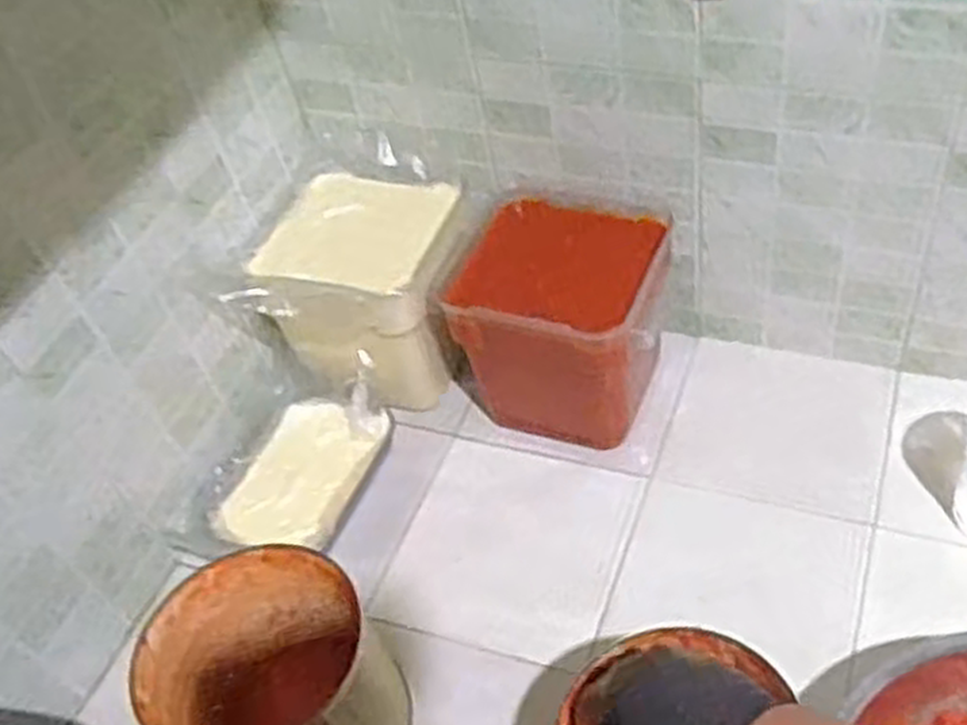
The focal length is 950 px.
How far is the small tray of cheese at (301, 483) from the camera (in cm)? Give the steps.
Endpoints: (335, 401), (254, 545)
Physical size ≈ 15.3 cm
Size in pixels = sqrt((335 - 254)^2 + (545 - 401)^2) = 165 px
Depth = focal length * physical size / size in pixels = 950 * 15.3 / 165 = 88.1 cm
